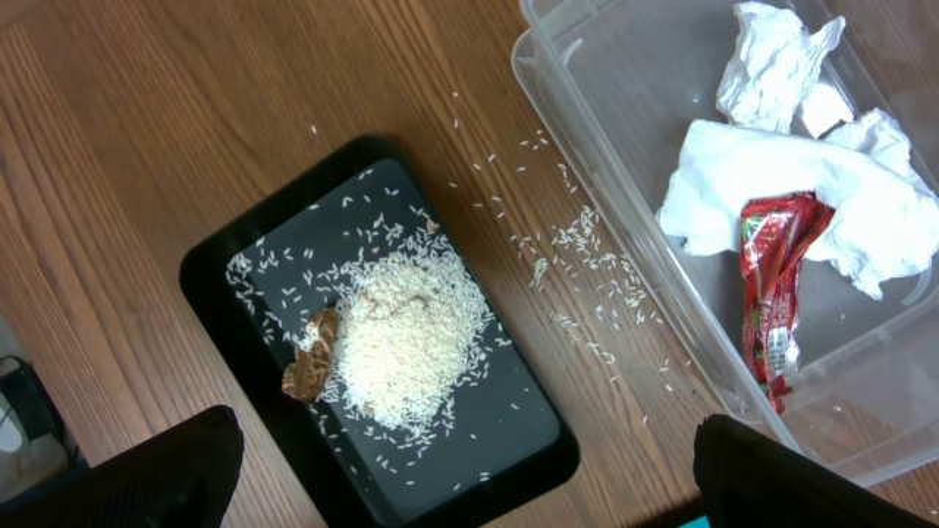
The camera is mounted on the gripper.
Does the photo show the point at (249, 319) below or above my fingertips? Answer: above
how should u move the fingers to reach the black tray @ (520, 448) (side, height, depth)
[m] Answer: right by 0.037, then down by 0.210, then forward by 0.192
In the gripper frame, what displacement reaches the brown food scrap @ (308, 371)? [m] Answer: left by 0.119, then down by 0.150, then forward by 0.207
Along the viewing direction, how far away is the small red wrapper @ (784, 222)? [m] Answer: 0.295
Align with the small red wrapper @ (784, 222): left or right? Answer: right
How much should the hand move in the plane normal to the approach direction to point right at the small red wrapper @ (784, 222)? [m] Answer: right by 0.195, then down by 0.033
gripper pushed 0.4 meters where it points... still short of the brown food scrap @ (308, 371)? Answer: no
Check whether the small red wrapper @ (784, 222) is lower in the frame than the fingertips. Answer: no
